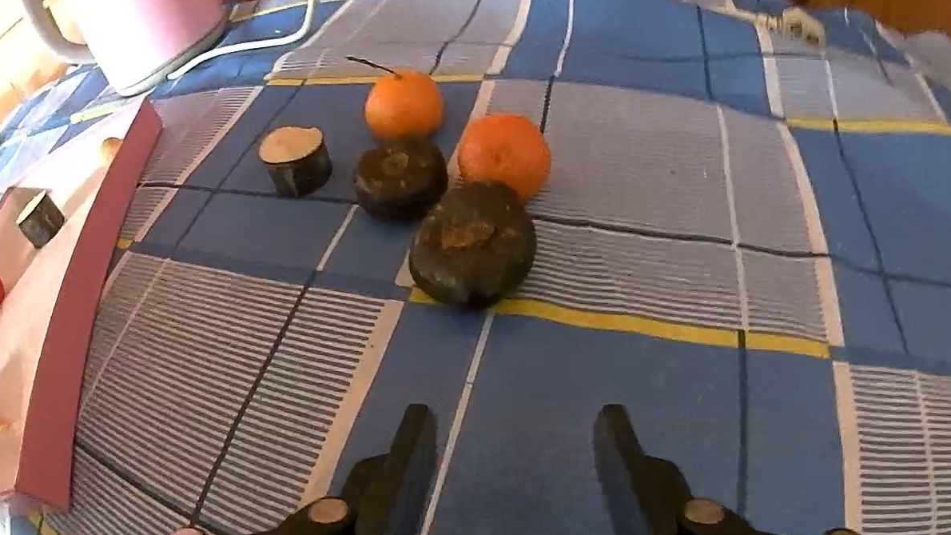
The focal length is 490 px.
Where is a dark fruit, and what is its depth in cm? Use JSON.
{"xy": [474, 245], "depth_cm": 16.5}
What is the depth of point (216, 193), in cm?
22.9
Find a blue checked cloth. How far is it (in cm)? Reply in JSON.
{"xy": [855, 288], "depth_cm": 16.9}
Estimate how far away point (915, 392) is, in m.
0.138
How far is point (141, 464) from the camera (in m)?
0.137
